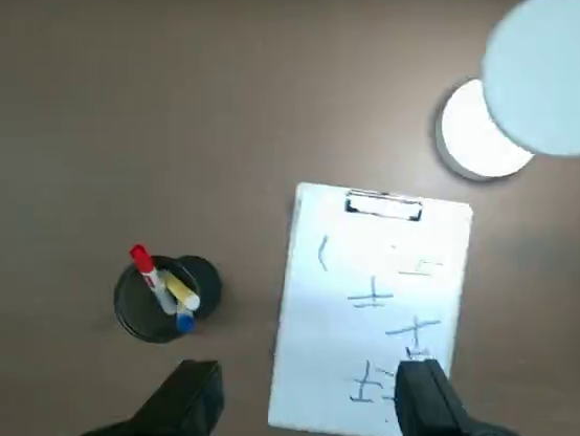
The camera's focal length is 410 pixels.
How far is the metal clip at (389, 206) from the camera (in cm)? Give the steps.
Real span ≈ 9.8 cm
Endpoints: (344, 199), (422, 211)
Span in pixels = sqrt((422 - 344)^2 + (211 - 199)^2) = 79 px
Depth = focal length * real span / span in pixels = 410 * 9.8 / 79 = 50.9 cm
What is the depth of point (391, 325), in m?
0.51
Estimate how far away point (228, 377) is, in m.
0.51
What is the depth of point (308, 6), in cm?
50.4
